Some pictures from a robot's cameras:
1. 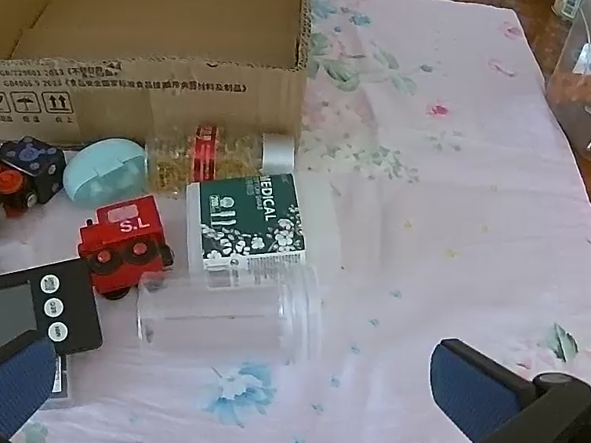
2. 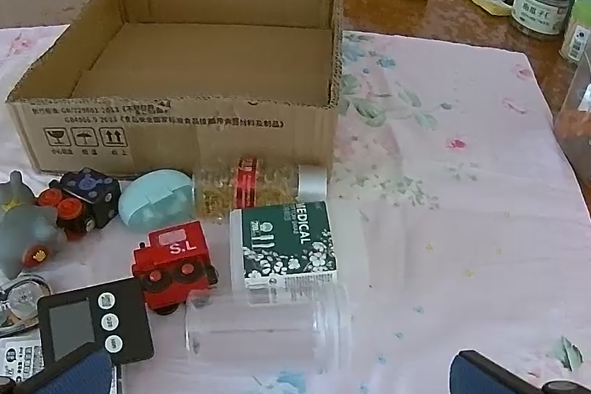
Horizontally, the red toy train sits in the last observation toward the left.
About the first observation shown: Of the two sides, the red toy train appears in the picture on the left.
